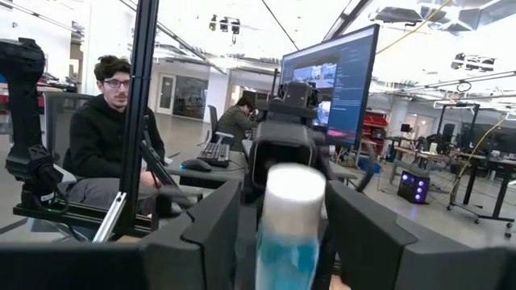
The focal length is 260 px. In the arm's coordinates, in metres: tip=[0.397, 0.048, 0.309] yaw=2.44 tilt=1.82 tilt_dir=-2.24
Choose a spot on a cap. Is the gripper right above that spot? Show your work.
Cap: pixel (294, 189)
Where the gripper would land: (283, 189)
Gap right in the picture ≈ 0.002 m
Gap up in the picture ≈ -0.010 m
Picture right, in the arm's axes = (cos(yaw), sin(yaw)) = (cos(2.44), sin(2.44)) = (-0.764, 0.645)
Picture up, in the arm's axes = (-sin(yaw), cos(yaw)) = (-0.645, -0.764)
Move = gap right × picture right + gap up × picture up = 0.002 × (-0.764, 0.645) + (-0.010) × (-0.645, -0.764) = (0.005, 0.009) m
Goal = tip + move = (0.397, 0.048) + (0.005, 0.009) = (0.402, 0.057) m
Length of the move = √(0.005² + 0.009²) = 0.010 m
Lined up (within 0.02 m)? 0.010 < 0.02, so yes
